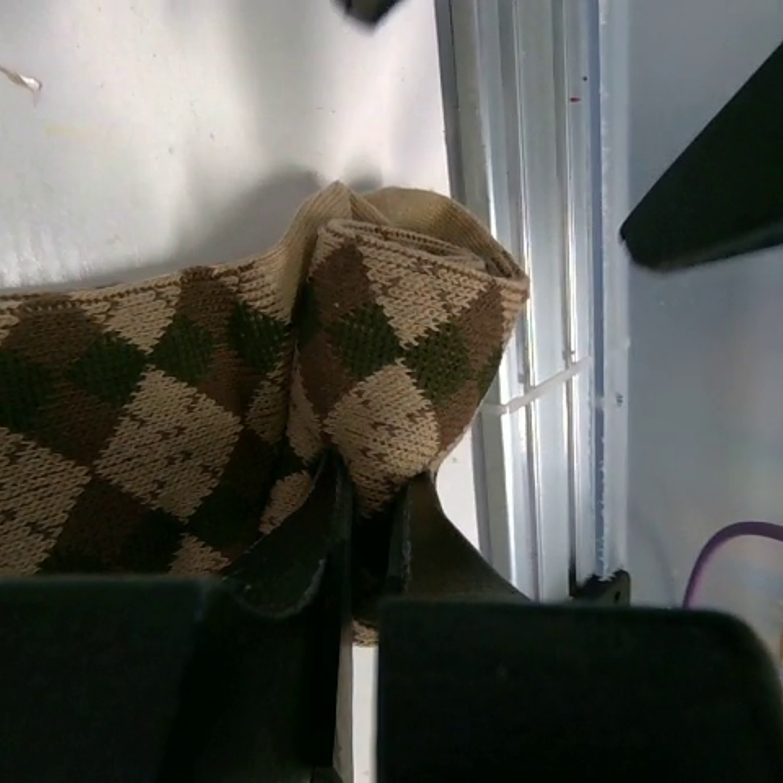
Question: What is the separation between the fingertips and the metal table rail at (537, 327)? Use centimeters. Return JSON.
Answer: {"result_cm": 10.3}

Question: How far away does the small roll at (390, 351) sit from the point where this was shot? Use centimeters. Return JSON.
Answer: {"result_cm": 11.9}

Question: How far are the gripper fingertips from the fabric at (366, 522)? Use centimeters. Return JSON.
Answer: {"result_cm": 4.8}

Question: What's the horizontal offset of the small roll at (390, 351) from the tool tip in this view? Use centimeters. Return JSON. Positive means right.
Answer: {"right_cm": 0.2}

